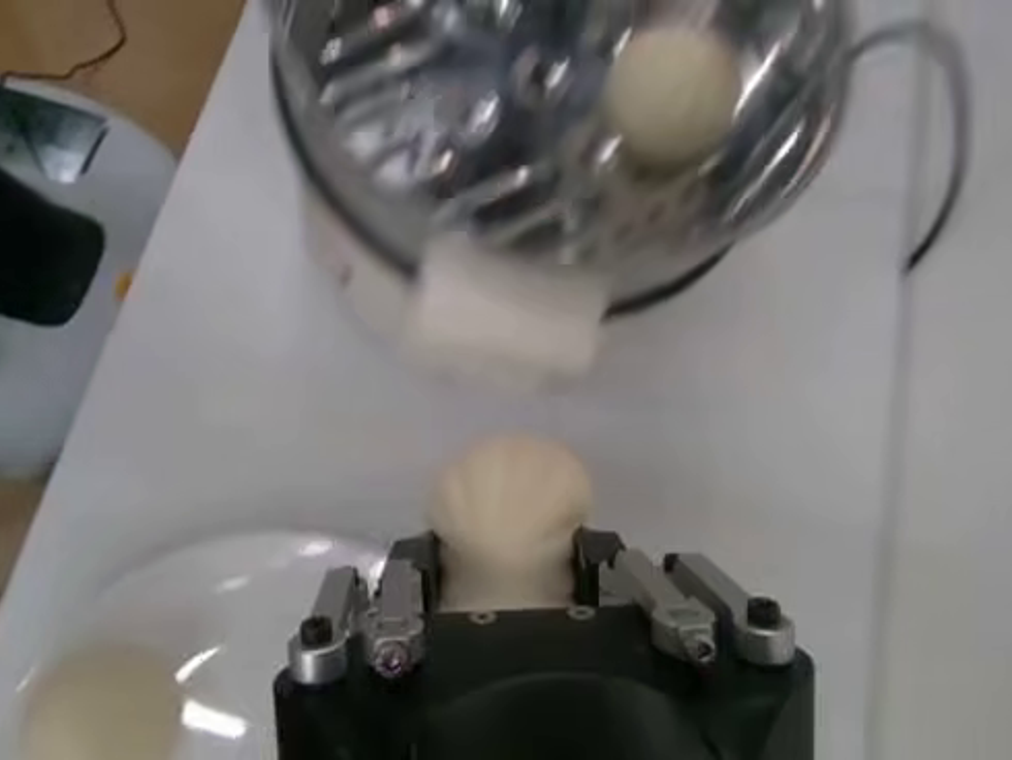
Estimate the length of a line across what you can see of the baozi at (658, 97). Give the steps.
Real span ≈ 7.3 cm
Endpoints: (604, 97), (740, 97)
Span in the image = 740 − 604 = 136 px
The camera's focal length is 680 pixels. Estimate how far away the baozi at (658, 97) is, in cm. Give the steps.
Depth = focal length × real span / span in the image = 680 × 7.3 / 136 = 36.5 cm
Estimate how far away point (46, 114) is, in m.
1.01
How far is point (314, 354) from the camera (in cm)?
48.6
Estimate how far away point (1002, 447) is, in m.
0.58
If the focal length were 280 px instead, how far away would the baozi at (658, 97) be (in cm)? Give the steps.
Depth = focal length × real span / span in the image = 280 × 7.3 / 136 = 15.0 cm
